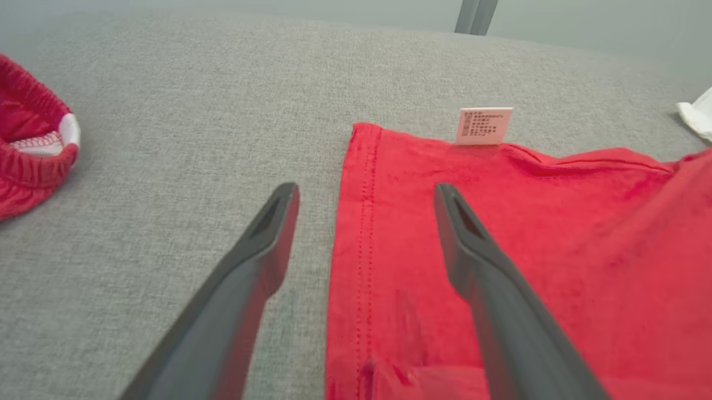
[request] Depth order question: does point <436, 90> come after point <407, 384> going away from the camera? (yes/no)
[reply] Yes.
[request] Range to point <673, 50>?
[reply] 25.8 inches.
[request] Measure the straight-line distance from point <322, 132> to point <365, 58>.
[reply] 4.2 inches.
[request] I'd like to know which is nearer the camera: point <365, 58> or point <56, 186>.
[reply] Point <56, 186>.
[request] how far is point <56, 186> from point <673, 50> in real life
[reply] 39.1 inches.
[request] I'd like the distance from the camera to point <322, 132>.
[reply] 8.2 inches.
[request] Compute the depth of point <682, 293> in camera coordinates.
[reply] 6.1 inches.
